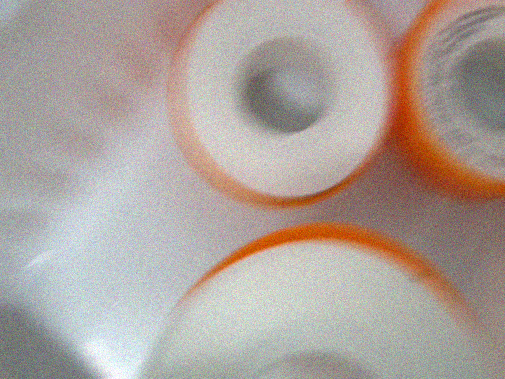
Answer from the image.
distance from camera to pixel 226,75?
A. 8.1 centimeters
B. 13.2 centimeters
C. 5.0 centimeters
B. 13.2 centimeters
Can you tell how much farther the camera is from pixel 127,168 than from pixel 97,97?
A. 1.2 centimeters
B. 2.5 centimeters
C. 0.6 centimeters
B. 2.5 centimeters
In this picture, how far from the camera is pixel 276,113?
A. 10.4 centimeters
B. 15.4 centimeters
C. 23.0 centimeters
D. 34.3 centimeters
B. 15.4 centimeters
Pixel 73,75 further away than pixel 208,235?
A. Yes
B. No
B. No
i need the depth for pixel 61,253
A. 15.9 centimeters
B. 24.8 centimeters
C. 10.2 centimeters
A. 15.9 centimeters
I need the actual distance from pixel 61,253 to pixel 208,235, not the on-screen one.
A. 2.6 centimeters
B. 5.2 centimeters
B. 5.2 centimeters
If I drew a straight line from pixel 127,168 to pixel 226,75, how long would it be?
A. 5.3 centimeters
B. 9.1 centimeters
A. 5.3 centimeters
